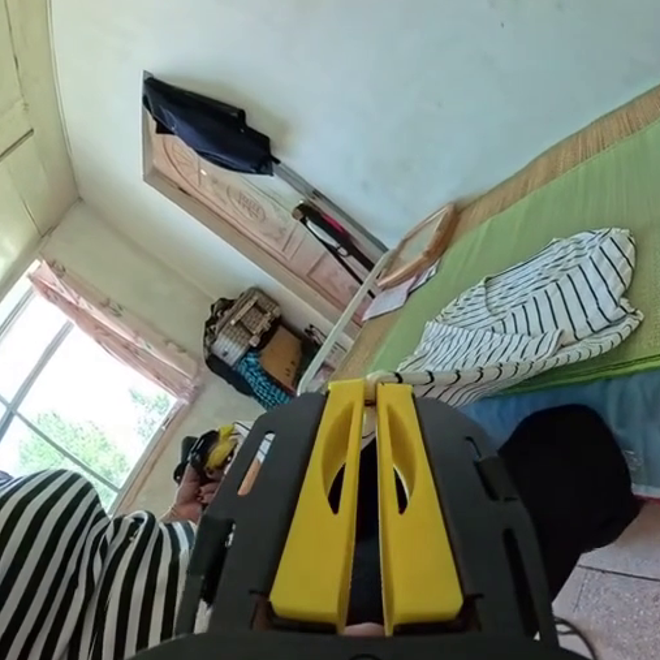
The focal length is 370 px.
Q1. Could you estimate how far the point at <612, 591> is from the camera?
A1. The depth is 0.554 metres.

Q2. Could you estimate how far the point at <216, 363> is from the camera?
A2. The depth is 3.589 metres.

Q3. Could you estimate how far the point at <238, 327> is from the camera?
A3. The depth is 3.146 metres.

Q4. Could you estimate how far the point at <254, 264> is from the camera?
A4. The depth is 3.082 metres.

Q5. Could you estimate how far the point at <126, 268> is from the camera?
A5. The depth is 3.836 metres.

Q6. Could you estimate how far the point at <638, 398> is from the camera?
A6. The depth is 0.365 metres.

